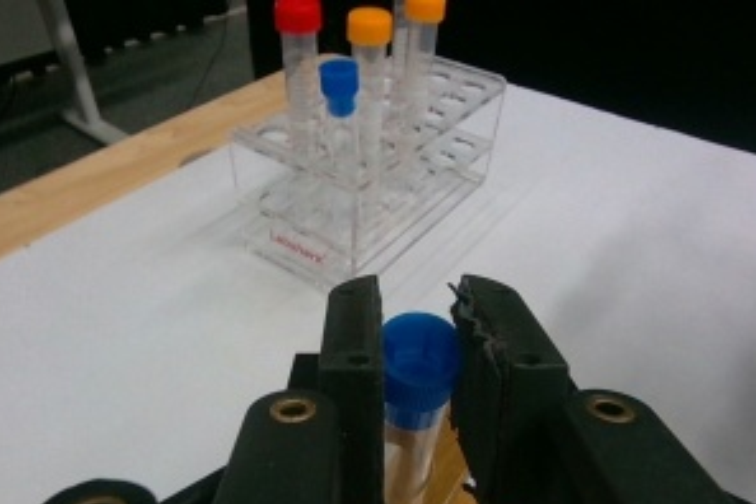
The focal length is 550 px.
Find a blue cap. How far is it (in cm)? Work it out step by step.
Position in the image: (421, 347)
Endpoints: (419, 313), (424, 425)
Apparent size = √((424 - 419)² + (425 - 313)²) = 112 px
Real size ≈ 1.9 cm
Distance from the camera = focal length × real size / apparent size = 550 × 1.9 / 112 = 9.3 cm
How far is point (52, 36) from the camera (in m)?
1.479
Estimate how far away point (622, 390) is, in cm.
25.8
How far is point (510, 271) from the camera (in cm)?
31.9
